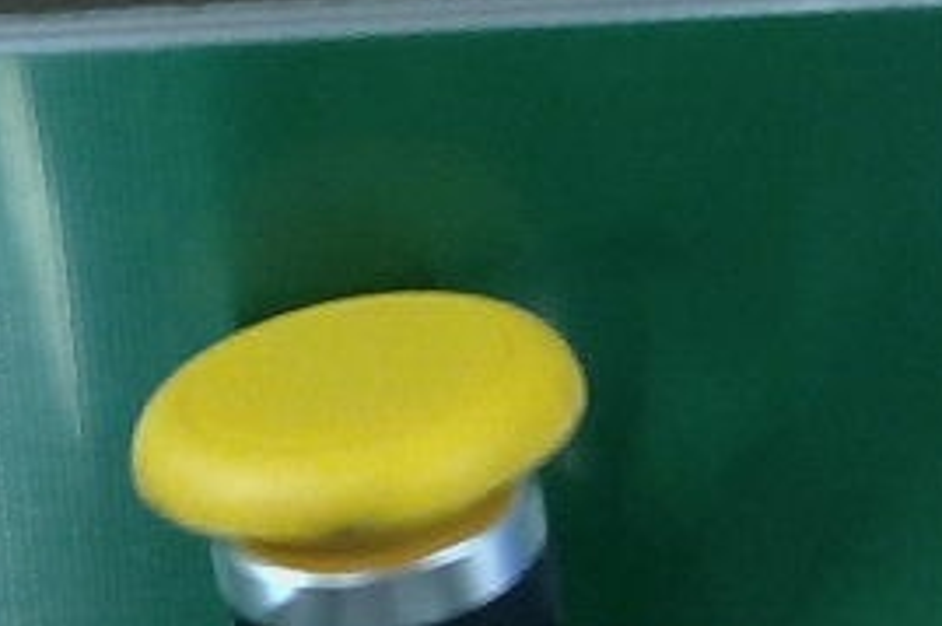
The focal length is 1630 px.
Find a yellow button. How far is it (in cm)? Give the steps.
Position in the image: (362, 431)
Edge pixels: (138, 428), (572, 428)
Span in pixels = 572 − 138 = 434 px
Physical span ≈ 3.9 cm
Depth = focal length × physical span / span in pixels = 1630 × 3.9 / 434 = 14.6 cm
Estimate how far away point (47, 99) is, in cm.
15.8
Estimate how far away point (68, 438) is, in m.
0.165
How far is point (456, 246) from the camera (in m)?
0.160
